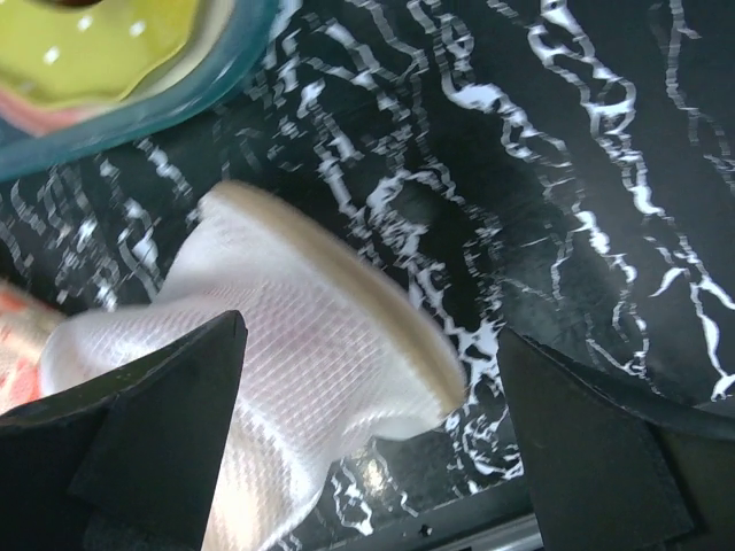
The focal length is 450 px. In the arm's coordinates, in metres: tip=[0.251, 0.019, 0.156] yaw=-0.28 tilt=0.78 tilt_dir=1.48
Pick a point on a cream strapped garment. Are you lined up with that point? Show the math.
Cream strapped garment: pixel (348, 366)
Where the gripper would land, going straight down: (378, 324)
Offset right in the image ≈ -0.013 m
Offset up in the image ≈ -0.019 m
Image right, in the arm's axes = (cos(yaw), sin(yaw)) = (cos(-0.28), sin(-0.28)) = (0.961, -0.276)
Image up, in the arm's axes = (-sin(yaw), cos(yaw)) = (0.276, 0.961)
Move = offset right × image right + offset up × image up = -0.013 × (0.961, -0.276) + (-0.019) × (0.276, 0.961) = (-0.018, -0.015) m
Goal = tip + move = (0.251, 0.019) + (-0.018, -0.015) = (0.233, 0.004) m
Distance to move = √((-0.018)² + (-0.015)²) = 0.023 m
Lined up (within 0.02 m)? 0.023 ≥ 0.02, so no
